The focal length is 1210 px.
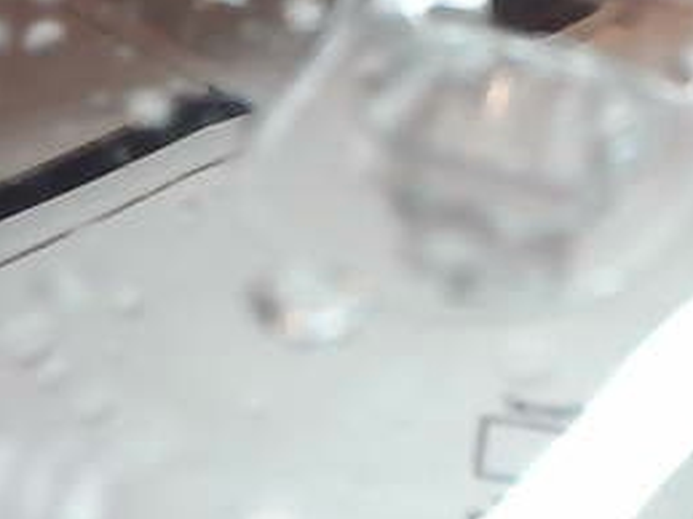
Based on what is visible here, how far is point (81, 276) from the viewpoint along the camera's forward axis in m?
0.291

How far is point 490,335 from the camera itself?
0.892 ft

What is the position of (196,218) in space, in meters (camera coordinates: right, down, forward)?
(-0.037, -0.010, 0.310)

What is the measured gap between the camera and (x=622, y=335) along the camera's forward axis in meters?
0.271

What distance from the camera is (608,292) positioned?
0.284m

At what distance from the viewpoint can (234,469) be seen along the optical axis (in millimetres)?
241

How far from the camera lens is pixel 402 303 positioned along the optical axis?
281 mm

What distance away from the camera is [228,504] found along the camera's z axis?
0.234 meters

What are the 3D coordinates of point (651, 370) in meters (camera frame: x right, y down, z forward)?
(0.066, 0.025, 0.261)

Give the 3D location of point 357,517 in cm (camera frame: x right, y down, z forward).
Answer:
(0.2, 4.8, 23.1)

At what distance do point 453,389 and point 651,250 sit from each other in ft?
0.235

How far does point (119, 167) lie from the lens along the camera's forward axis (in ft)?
1.077

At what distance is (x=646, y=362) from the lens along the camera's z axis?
263 mm

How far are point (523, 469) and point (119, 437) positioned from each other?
0.259ft
